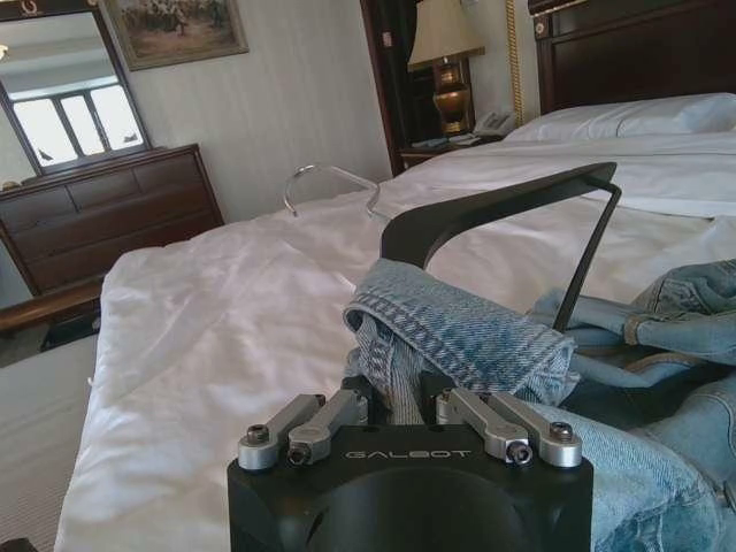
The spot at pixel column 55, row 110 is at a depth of 271.5cm.
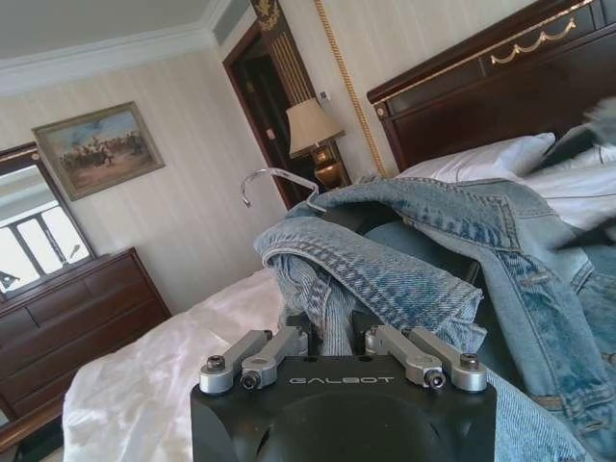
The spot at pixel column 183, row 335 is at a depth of 128.5cm.
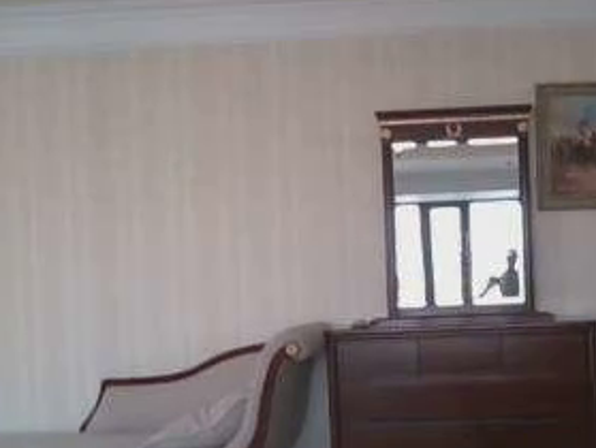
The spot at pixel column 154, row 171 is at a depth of 417.5cm.
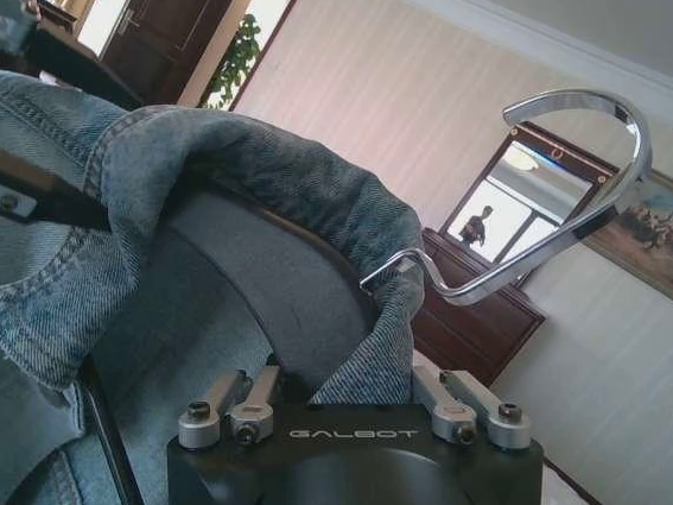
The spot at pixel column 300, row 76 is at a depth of 400.5cm.
